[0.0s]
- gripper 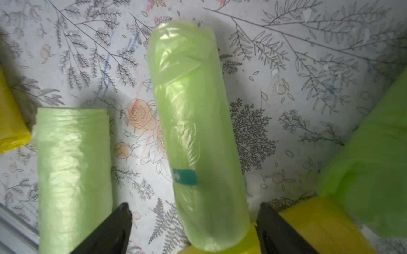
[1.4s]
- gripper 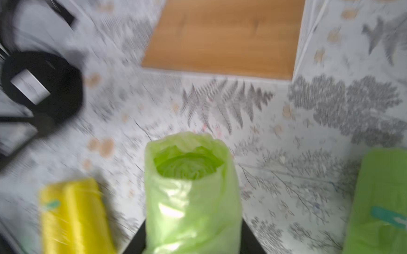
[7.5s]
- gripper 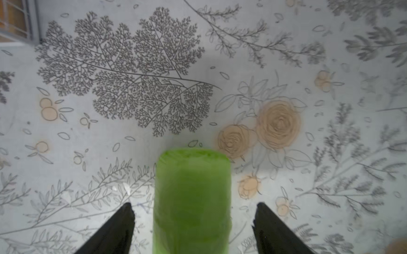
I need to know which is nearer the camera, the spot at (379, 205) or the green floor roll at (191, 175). the green floor roll at (191, 175)
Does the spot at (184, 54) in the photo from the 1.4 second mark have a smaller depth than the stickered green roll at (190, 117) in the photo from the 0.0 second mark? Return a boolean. false
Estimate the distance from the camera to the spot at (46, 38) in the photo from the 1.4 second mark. 0.464 meters
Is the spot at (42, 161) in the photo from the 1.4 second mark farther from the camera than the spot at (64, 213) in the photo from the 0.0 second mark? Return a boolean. true
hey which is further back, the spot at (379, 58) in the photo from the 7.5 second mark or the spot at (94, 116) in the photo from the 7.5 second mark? the spot at (379, 58) in the photo from the 7.5 second mark
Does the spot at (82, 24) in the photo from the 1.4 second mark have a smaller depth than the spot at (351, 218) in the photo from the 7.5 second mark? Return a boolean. false
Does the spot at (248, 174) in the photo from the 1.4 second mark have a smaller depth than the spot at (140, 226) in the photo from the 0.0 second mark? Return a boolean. false
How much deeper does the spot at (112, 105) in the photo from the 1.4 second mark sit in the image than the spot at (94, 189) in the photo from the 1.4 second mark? 0.068 meters
